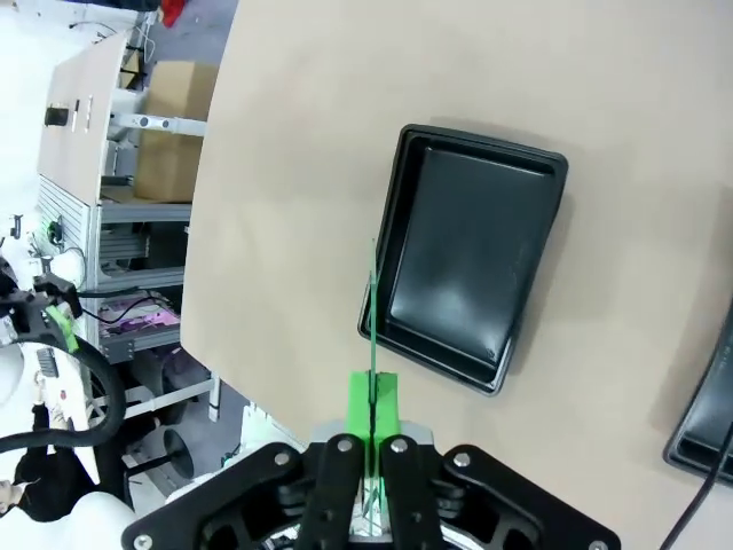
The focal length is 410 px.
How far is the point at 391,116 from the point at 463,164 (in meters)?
0.088

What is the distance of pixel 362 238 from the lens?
1.285 ft

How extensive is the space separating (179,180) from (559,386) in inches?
62.53

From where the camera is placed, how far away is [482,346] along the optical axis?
1.097 feet

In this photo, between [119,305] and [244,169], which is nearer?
[244,169]

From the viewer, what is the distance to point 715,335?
0.228m

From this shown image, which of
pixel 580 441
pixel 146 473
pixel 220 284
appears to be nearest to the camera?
pixel 580 441

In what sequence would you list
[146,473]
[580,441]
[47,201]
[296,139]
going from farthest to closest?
[146,473] → [47,201] → [296,139] → [580,441]

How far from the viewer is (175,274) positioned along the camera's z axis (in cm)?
157.5

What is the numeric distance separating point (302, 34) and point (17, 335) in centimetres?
42.0

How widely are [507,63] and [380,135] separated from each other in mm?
136

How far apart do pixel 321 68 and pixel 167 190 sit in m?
1.352

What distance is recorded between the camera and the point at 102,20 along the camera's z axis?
202.4cm

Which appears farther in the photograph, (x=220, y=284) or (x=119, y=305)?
(x=119, y=305)

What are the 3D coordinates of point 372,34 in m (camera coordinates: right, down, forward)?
(0.006, -0.251, 0.359)

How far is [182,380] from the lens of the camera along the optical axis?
2.125m

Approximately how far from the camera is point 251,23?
17.70 inches

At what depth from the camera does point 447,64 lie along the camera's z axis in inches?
12.75

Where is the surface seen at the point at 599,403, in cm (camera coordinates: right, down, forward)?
(18.8, 9.6, 28.4)

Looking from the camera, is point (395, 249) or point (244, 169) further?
point (244, 169)

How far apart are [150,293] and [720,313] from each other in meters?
2.126

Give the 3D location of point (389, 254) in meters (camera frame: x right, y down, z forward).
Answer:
(0.020, -0.026, 0.355)

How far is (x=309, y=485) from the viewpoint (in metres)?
0.098
